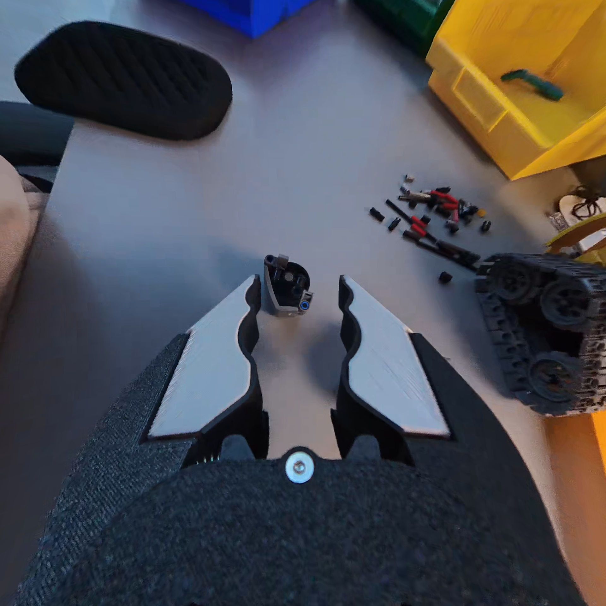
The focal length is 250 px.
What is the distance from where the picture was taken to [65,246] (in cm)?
18.8

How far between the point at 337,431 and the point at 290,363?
0.180 feet

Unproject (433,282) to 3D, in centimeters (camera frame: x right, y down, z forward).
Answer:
(11.9, -1.9, 23.2)

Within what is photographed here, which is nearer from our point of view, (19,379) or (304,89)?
(19,379)

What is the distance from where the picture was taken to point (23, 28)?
33.05 inches

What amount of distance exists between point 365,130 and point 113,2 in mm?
346

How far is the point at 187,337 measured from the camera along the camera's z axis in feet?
0.295

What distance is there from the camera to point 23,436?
143mm

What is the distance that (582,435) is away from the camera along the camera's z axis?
199 millimetres

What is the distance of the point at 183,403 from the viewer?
68 millimetres

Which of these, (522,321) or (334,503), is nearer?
(334,503)

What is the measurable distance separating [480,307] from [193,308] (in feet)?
0.801

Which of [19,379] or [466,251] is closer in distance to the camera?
[19,379]

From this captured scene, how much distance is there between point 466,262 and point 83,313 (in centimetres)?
31.6

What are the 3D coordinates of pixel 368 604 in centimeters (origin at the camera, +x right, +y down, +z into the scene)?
(0.9, 4.3, 3.7)

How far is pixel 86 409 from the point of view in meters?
0.152

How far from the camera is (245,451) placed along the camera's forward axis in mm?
58

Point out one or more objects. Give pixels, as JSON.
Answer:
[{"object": "yellow bin", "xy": [524, 108]}, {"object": "tracked toy vehicle", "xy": [550, 328]}]
